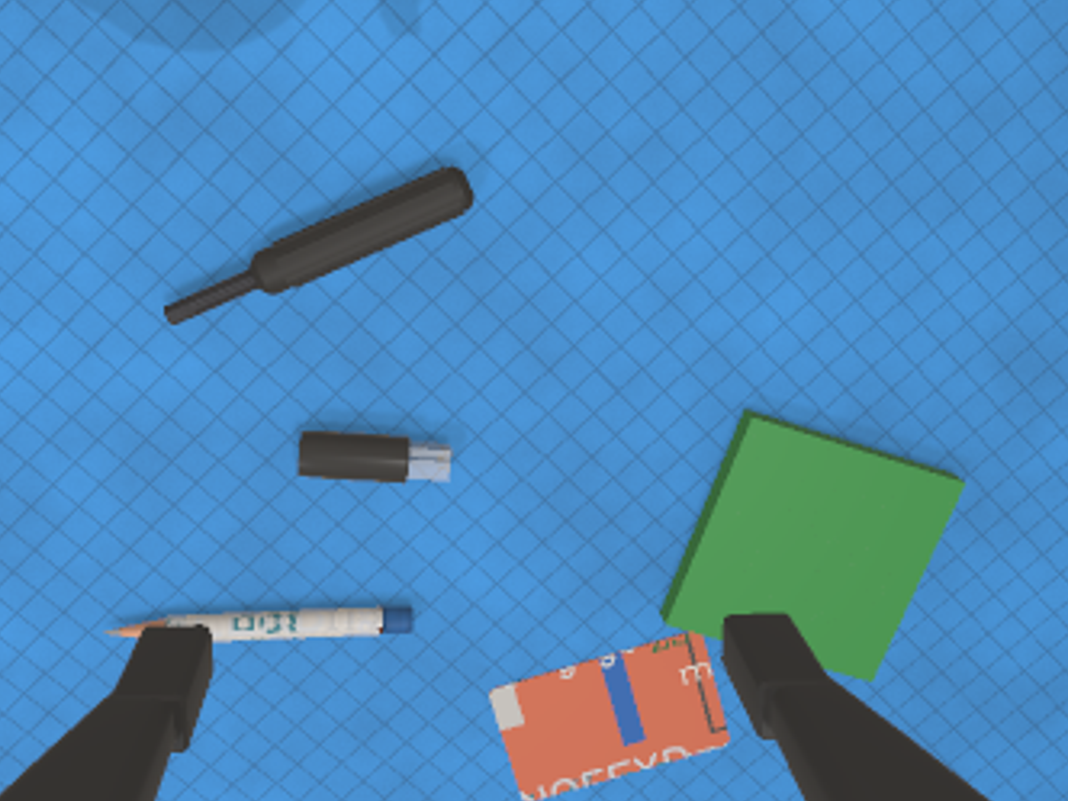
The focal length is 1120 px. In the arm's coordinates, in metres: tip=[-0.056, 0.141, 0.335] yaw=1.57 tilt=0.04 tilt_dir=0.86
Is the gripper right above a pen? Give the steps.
Pen: at (291, 622)
Spot straight below the gripper: (414, 240)
Offset right in the image: about -0.048 m
Offset up in the image: about -0.140 m
Image right, in the arm's axes = (cos(yaw), sin(yaw)) = (cos(1.57), sin(1.57)) = (0.001, 1.000)
Image up, in the arm's axes = (-sin(yaw), cos(yaw)) = (-1.000, 0.001)
Move = offset right * image right + offset up * image up = -0.048 * (0.001, 1.000) + (-0.140) * (-1.000, 0.001) = (0.140, -0.048) m
Goal = tip + move = (-0.056, 0.141) + (0.140, -0.048) = (0.084, 0.093) m
Length of the move = sqrt(0.140^2 + (-0.048)^2) = 0.148 m
Lined up (within 0.02 m)? 0.148 >= 0.02, so no
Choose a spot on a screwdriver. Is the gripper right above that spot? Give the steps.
Screwdriver: at (339, 239)
Spot straight below the gripper: (414, 240)
Offset right in the image: about -0.025 m
Offset up in the image: about 0.004 m
Image right, in the arm's axes = (cos(yaw), sin(yaw)) = (cos(1.57), sin(1.57)) = (0.001, 1.000)
Image up, in the arm's axes = (-sin(yaw), cos(yaw)) = (-1.000, 0.001)
Move = offset right * image right + offset up * image up = -0.025 * (0.001, 1.000) + 0.004 * (-1.000, 0.001) = (-0.004, -0.025) m
Goal = tip + move = (-0.056, 0.141) + (-0.004, -0.025) = (-0.060, 0.116) m
Length of the move = sqrt((-0.004)^2 + (-0.025)^2) = 0.025 m
Lined up (within 0.02 m)? 0.025 >= 0.02, so no
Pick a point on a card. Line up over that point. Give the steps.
Card: at (609, 715)
Spot straight below the gripper: (414, 240)
Offset right in the image: about 0.074 m
Offset up in the image: about -0.191 m
Image right, in the arm's axes = (cos(yaw), sin(yaw)) = (cos(1.57), sin(1.57)) = (0.001, 1.000)
Image up, in the arm's axes = (-sin(yaw), cos(yaw)) = (-1.000, 0.001)
Move = offset right * image right + offset up * image up = 0.074 * (0.001, 1.000) + (-0.191) * (-1.000, 0.001) = (0.191, 0.074) m
Goal = tip + move = (-0.056, 0.141) + (0.191, 0.074) = (0.135, 0.215) m
Length of the move = sqrt(0.191^2 + 0.074^2) = 0.205 m
Lined up already (within 0.02 m)? 0.205 >= 0.02, so no
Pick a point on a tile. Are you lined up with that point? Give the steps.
Tile: at (812, 542)
Spot straight below the gripper: (414, 240)
Offset right in the image: about 0.146 m
Offset up in the image: about -0.115 m
Image right, in the arm's axes = (cos(yaw), sin(yaw)) = (cos(1.57), sin(1.57)) = (0.001, 1.000)
Image up, in the arm's axes = (-sin(yaw), cos(yaw)) = (-1.000, 0.001)
Move = offset right * image right + offset up * image up = 0.146 * (0.001, 1.000) + (-0.115) * (-1.000, 0.001) = (0.115, 0.146) m
Goal = tip + move = (-0.056, 0.141) + (0.115, 0.146) = (0.059, 0.287) m
Length of the move = sqrt(0.115^2 + 0.146^2) = 0.186 m
Lined up (within 0.02 m)? 0.186 >= 0.02, so no
